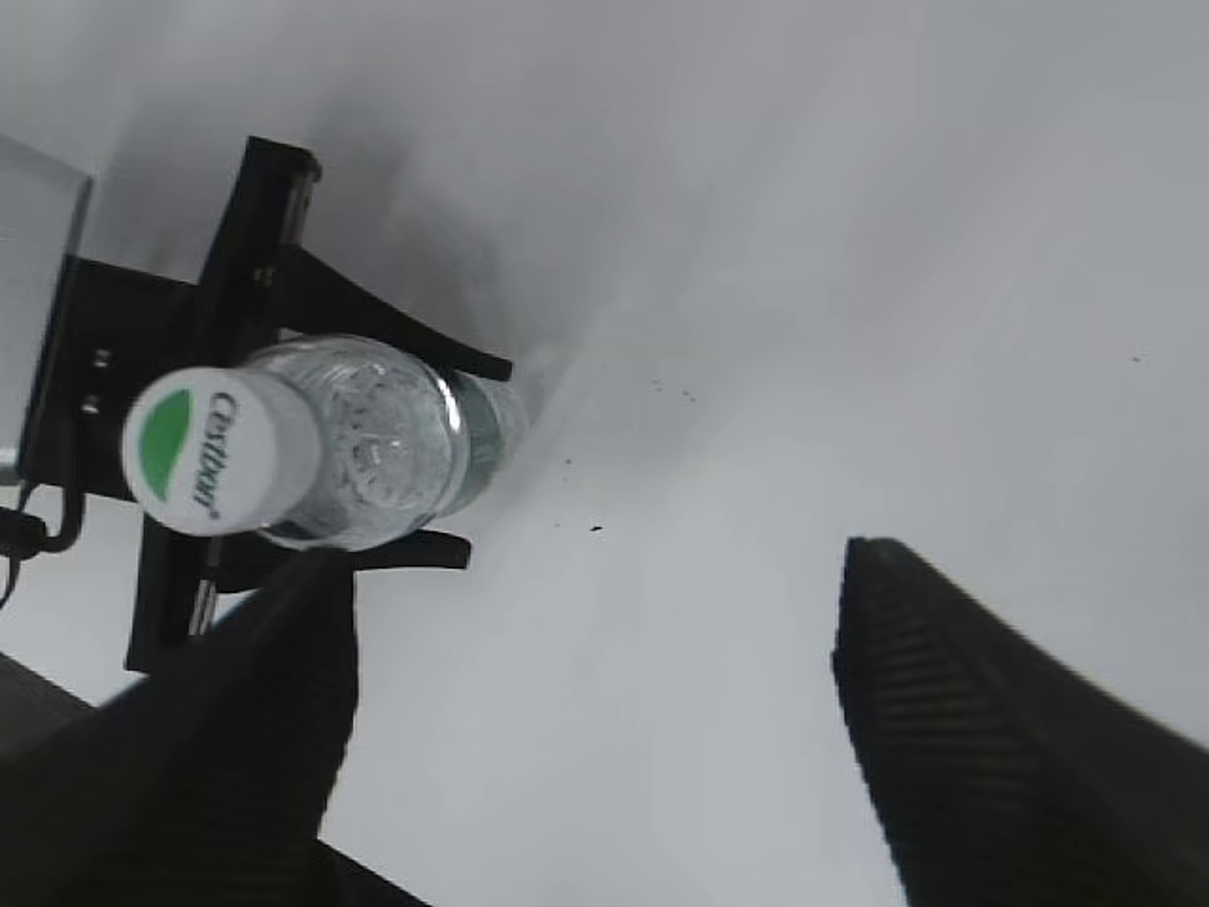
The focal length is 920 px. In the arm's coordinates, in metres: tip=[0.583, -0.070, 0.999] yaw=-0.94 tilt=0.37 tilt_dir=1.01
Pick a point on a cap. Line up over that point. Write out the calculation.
Cap: pixel (214, 450)
Spot straight below the gripper: (674, 439)
Gap right in the image ≈ -0.075 m
Gap up in the image ≈ 0.016 m
Image right, in the arm's axes = (cos(yaw), sin(yaw)) = (cos(-0.94), sin(-0.94)) = (0.590, -0.808)
Image up, in the arm's axes = (-sin(yaw), cos(yaw)) = (0.808, 0.590)
Move = gap right × image right + gap up × image up = -0.075 × (0.590, -0.808) + 0.016 × (0.808, 0.590) = (-0.031, 0.070) m
New position = tip + move = (0.583, -0.070) + (-0.031, 0.070) = (0.552, 0.000) m
Distance to move = √((-0.031)² + 0.070²) = 0.077 m
Lined up already (within 0.02 m)? 0.077 ≥ 0.02, so no
